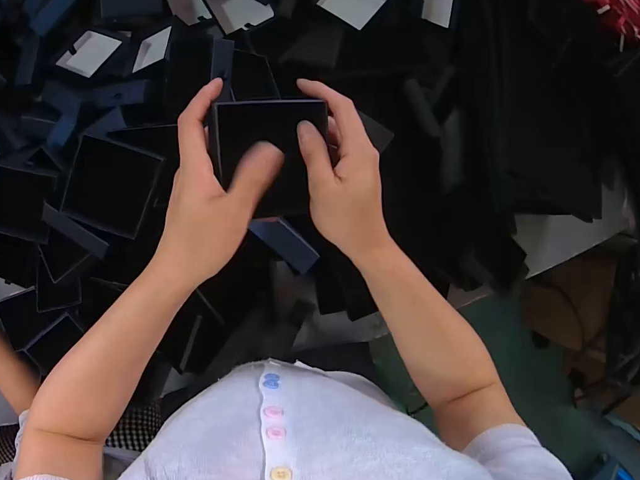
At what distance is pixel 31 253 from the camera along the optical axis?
1.533ft

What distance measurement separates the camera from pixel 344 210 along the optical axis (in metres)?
0.288

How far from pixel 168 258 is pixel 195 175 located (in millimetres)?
58

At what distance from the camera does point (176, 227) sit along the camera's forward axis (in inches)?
9.60

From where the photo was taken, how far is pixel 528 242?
677mm

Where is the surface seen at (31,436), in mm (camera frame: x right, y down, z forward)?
(-236, 167, 226)

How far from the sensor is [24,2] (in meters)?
0.334

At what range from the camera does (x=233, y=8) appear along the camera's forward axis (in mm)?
507

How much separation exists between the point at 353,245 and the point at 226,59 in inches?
9.80

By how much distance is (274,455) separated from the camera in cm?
22.2

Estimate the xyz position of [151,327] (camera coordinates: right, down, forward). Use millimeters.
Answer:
(-122, 65, 260)

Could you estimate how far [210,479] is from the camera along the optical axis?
18.5cm

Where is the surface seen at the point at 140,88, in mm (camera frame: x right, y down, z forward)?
(-202, -185, 398)

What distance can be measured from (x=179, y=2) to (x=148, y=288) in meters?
0.466

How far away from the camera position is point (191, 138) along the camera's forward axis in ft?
0.808

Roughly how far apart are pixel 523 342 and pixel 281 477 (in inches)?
70.22
